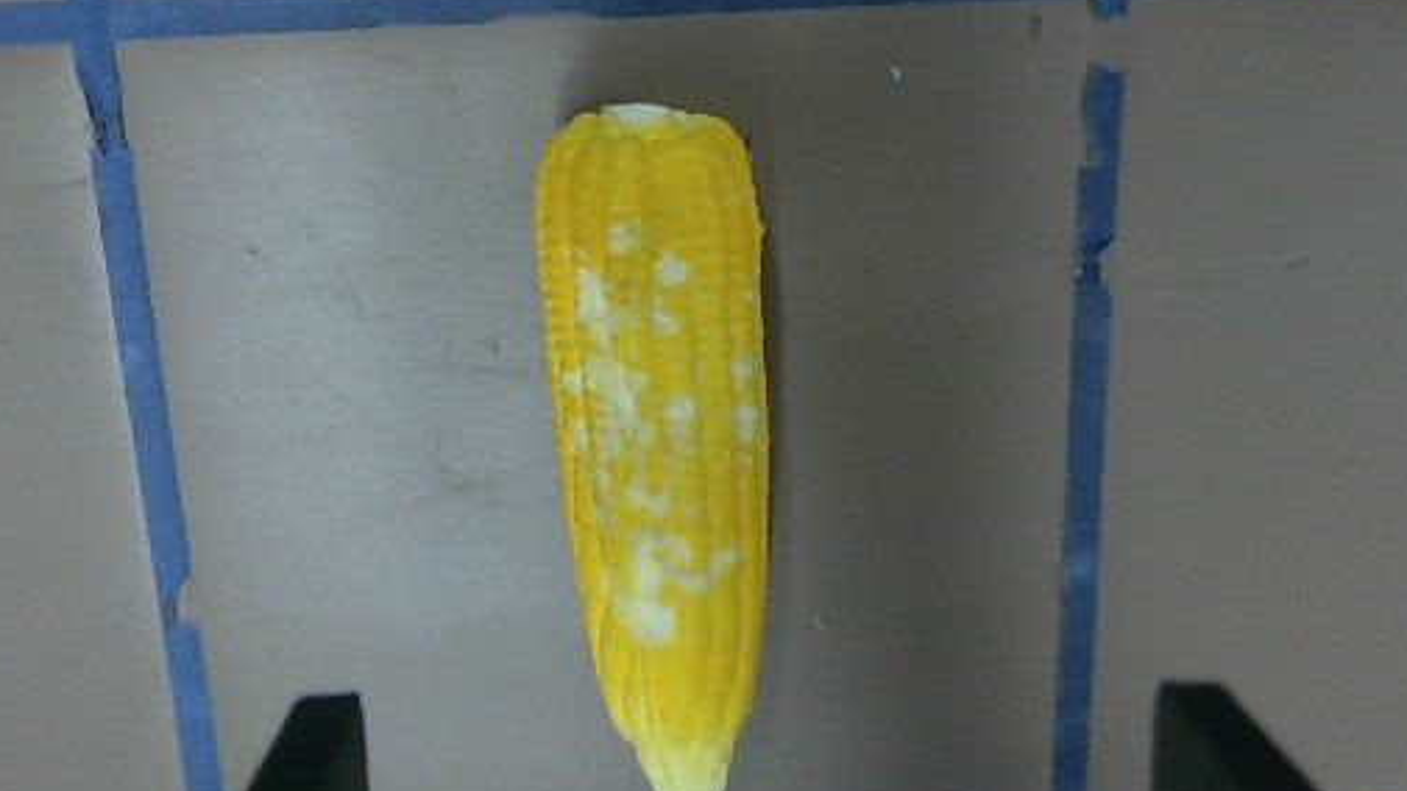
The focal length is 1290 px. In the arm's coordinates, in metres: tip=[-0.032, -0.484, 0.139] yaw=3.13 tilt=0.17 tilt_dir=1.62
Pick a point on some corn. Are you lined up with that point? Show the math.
Corn: at (650, 235)
Going straight down, the gripper lands at: (699, 374)
Error right in the image ≈ -0.009 m
Error up in the image ≈ 0.031 m
Image right, in the arm's axes = (cos(yaw), sin(yaw)) = (cos(3.13), sin(3.13)) = (-1.000, 0.012)
Image up, in the arm's axes = (-sin(yaw), cos(yaw)) = (-0.012, -1.000)
Move = error right · image right + error up · image up = -0.009 · (-1.000, 0.012) + 0.031 · (-0.012, -1.000) = (0.009, -0.031) m
New position = tip + move = (-0.032, -0.484) + (0.009, -0.031) = (-0.023, -0.515) m
Length of the move = √(0.009² + (-0.031)²) = 0.032 m
Lined up (within 0.02 m)? 0.032 ≥ 0.02, so no
